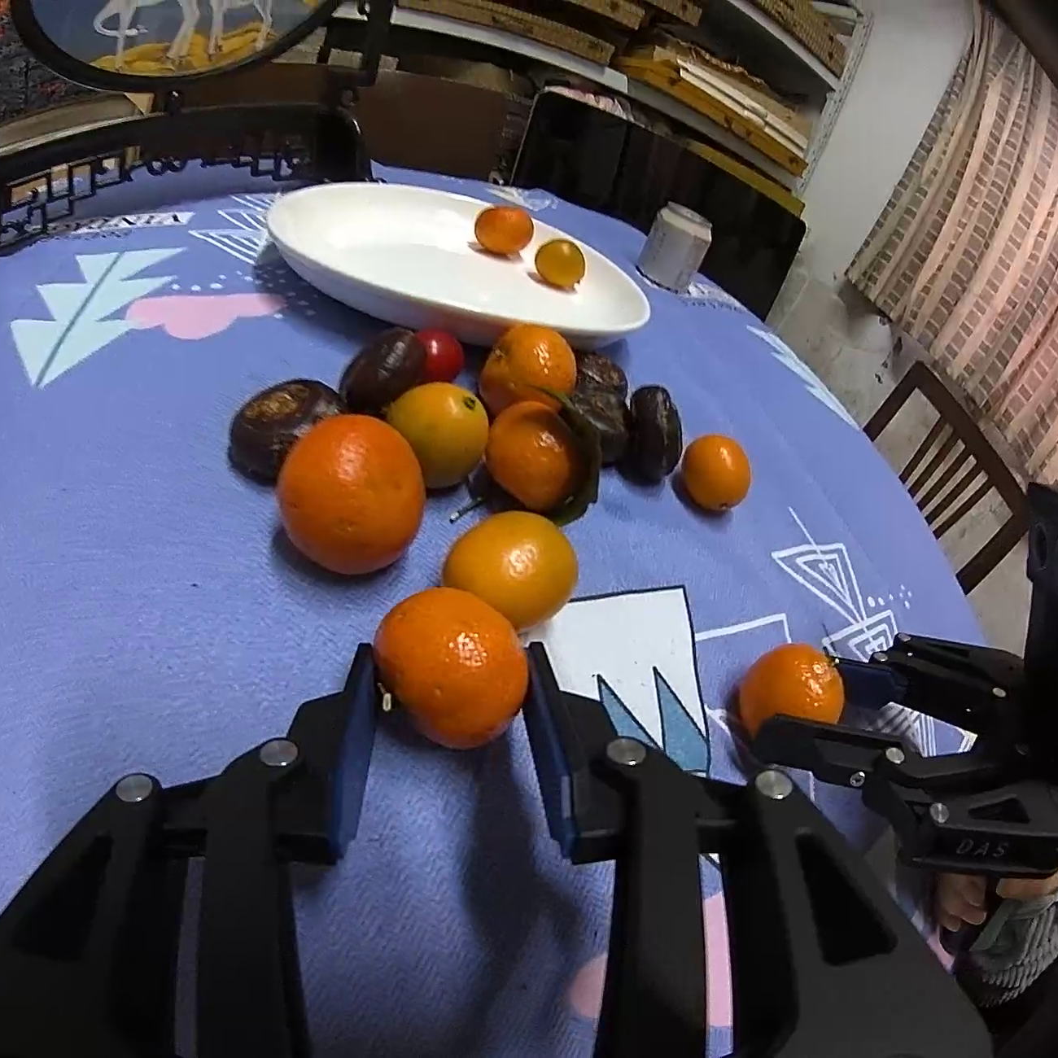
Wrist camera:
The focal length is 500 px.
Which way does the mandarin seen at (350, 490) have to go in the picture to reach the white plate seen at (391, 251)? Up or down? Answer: Up.
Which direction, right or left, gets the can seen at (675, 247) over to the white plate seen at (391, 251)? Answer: Left.
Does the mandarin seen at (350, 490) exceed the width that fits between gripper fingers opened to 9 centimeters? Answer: No.
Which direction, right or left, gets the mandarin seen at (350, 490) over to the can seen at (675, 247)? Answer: Right.
